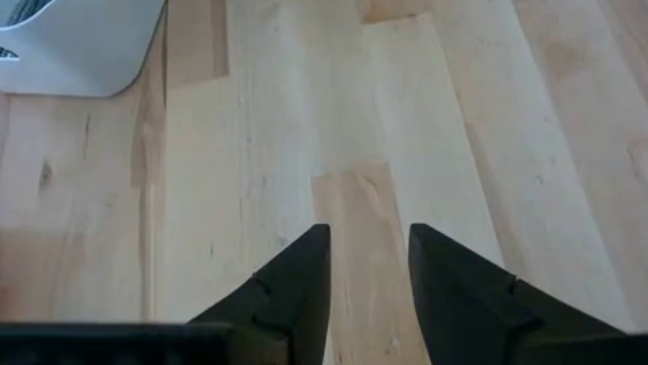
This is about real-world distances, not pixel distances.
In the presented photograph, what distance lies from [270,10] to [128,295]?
19.5cm

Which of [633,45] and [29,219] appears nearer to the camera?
[633,45]

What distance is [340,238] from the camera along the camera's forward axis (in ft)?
0.752

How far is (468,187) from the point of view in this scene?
22.4 centimetres

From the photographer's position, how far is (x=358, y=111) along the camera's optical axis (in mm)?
250

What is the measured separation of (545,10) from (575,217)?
123 millimetres

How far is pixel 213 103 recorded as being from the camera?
0.893 ft

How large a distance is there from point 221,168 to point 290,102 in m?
0.057

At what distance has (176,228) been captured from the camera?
25.0 centimetres

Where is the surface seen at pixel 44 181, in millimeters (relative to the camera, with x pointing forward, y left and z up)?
(279, 179, 1)

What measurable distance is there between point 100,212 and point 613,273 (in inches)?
10.77

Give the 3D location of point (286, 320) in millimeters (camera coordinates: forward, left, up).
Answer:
(62, 5, -19)

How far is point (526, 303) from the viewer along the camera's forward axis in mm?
66

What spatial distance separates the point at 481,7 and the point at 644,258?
0.159 m

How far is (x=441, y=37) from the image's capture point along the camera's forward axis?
0.255 metres

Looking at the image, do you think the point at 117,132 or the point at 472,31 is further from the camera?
the point at 117,132

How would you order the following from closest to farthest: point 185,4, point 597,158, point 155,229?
1. point 597,158
2. point 155,229
3. point 185,4

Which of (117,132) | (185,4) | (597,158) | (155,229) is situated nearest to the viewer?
(597,158)

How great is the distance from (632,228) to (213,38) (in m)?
0.262

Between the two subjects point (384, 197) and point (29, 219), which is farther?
point (29, 219)

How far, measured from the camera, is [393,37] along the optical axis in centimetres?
26.2

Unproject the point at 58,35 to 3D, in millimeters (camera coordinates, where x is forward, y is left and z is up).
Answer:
(228, 141, 78)

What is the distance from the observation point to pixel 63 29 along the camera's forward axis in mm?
228
